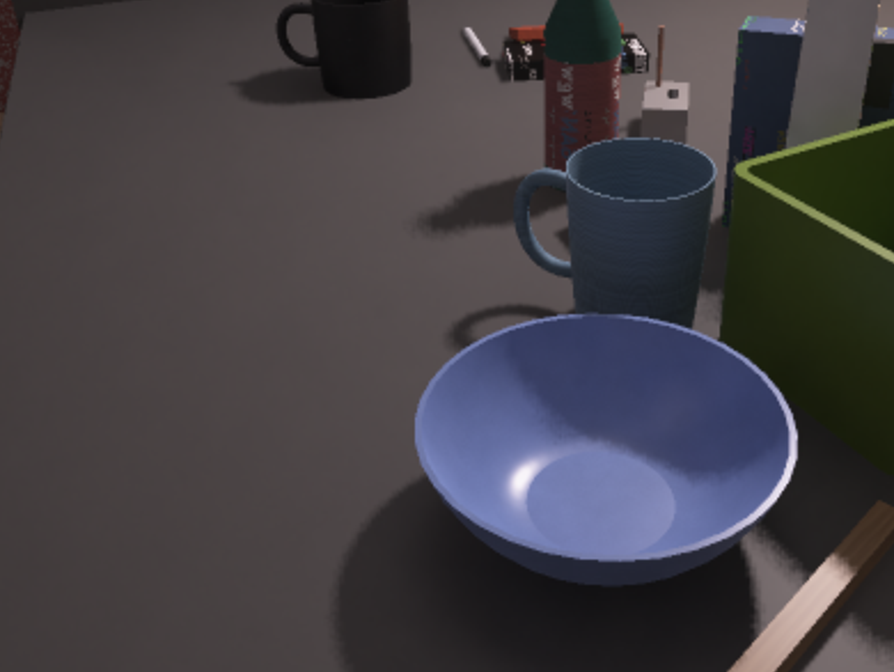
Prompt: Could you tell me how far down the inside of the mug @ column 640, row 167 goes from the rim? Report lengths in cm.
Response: 10.2 centimeters

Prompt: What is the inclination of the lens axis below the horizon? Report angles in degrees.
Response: 34 degrees

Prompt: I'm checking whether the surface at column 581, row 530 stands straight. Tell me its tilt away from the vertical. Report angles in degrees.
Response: 90 degrees

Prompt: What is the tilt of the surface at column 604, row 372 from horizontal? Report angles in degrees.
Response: 54 degrees

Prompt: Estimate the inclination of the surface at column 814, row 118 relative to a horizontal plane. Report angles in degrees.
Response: 70 degrees

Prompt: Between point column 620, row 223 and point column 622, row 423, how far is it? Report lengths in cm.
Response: 10.6 centimeters

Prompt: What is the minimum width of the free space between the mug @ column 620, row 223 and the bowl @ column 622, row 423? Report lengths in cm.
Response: 3.8 centimeters

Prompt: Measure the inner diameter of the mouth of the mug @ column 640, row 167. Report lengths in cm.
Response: 8.2 centimeters

